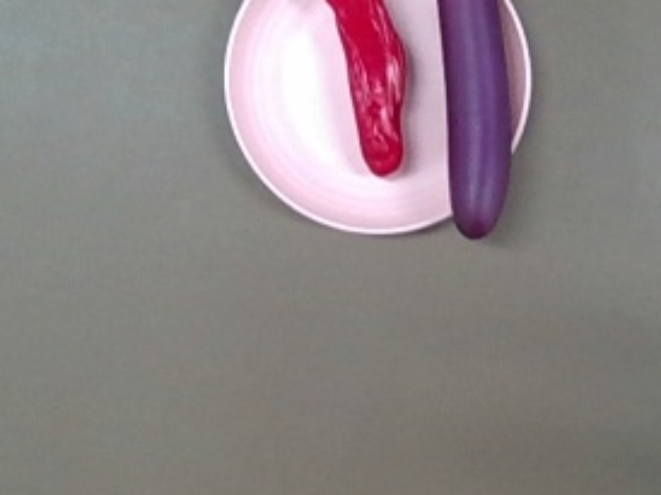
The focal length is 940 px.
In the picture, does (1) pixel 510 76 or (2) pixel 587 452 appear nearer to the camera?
(1) pixel 510 76

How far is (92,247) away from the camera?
2.137 feet

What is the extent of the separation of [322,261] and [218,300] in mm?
76

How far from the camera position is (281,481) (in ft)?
2.170

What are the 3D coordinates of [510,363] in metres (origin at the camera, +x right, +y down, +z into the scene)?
(0.127, 0.082, 0.649)

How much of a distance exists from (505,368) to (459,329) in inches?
1.69

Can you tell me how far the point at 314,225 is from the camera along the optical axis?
2.116ft

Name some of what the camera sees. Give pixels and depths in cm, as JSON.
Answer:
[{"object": "pink plate", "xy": [288, 100], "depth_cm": 63.2}]

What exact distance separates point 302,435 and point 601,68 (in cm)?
32.7

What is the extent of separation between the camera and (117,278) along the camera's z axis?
0.653m

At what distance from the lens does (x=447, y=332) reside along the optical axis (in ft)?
2.127

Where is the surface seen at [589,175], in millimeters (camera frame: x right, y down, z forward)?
(179, -50, 635)

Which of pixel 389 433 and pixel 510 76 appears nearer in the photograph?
pixel 510 76

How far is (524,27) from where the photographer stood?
628 mm

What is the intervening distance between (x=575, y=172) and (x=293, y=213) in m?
0.196

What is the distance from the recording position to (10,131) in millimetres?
646

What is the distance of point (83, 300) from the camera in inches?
25.78
